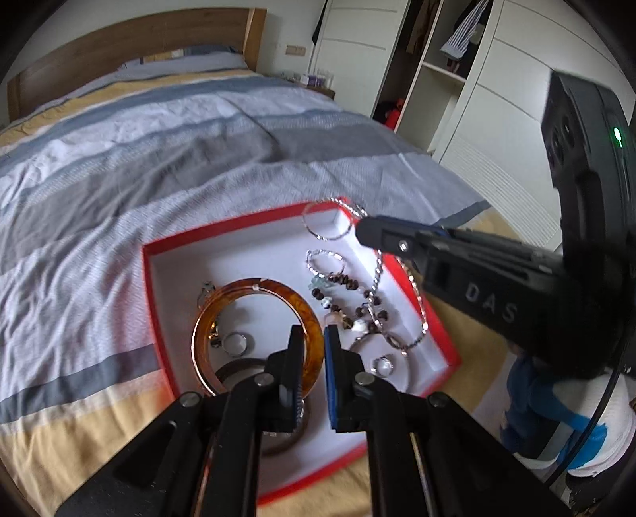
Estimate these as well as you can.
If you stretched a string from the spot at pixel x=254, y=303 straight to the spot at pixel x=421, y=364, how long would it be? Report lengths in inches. 6.3 in
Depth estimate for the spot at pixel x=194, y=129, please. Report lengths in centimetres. Maybe 38.0 cm.
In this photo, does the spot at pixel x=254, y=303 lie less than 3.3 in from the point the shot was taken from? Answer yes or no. No
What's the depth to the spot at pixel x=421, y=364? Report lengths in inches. Estimated at 7.8 in.
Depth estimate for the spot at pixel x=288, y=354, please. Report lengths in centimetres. 9.6 cm or so.
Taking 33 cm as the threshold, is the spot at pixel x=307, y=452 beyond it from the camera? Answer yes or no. No
